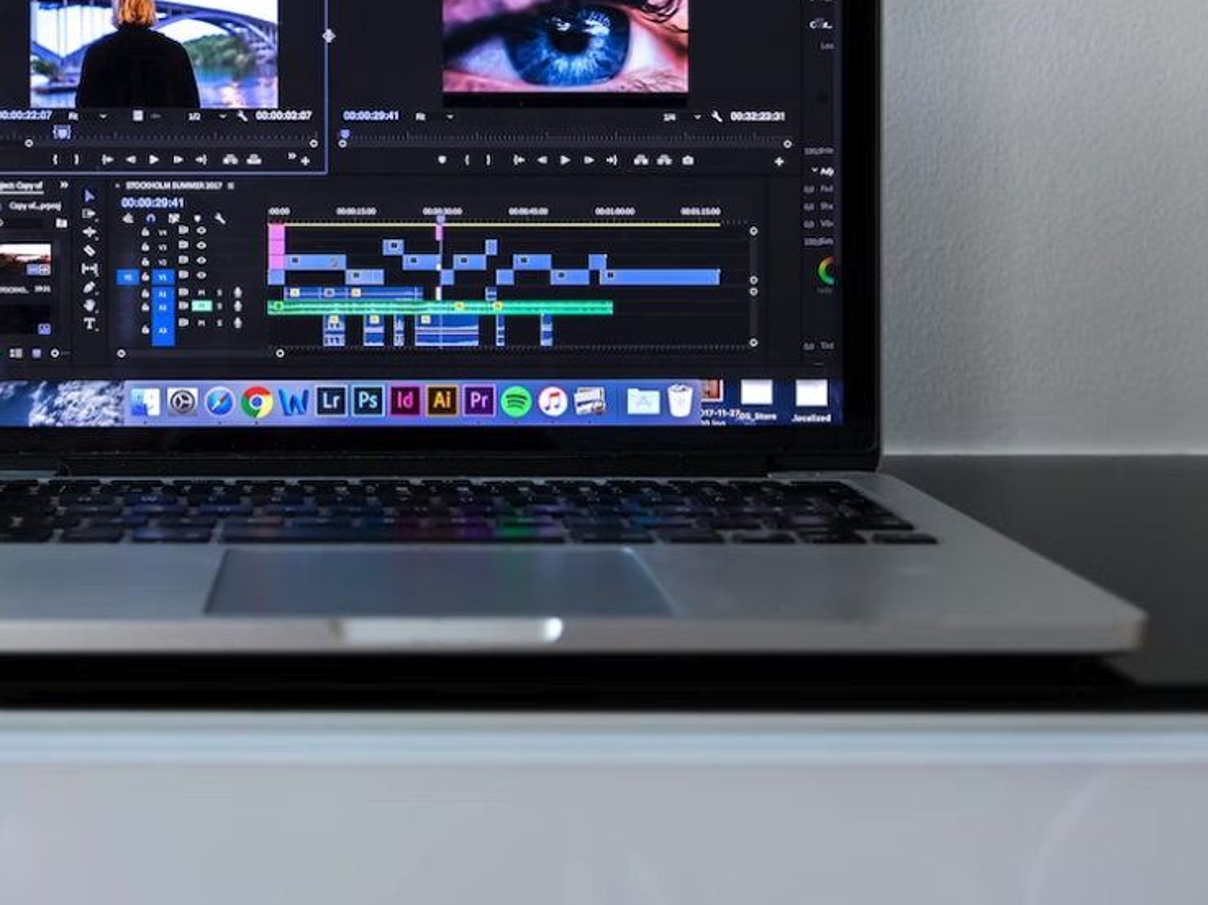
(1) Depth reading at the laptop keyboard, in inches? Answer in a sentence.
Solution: It's about 21.4 in away.
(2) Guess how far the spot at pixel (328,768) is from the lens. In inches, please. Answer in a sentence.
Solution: It's roughly 16.7 in from the lens.
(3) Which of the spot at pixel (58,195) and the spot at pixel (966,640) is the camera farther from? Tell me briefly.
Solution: the spot at pixel (58,195)
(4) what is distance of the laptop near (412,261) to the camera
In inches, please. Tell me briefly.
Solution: Approximately 24.1 in.
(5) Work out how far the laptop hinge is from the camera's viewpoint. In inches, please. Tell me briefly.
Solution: 23.8 in.
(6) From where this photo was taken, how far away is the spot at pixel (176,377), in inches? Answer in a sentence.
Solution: That's 24.0 in.
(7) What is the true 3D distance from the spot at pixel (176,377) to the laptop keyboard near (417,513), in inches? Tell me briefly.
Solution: 4.3 in or so.
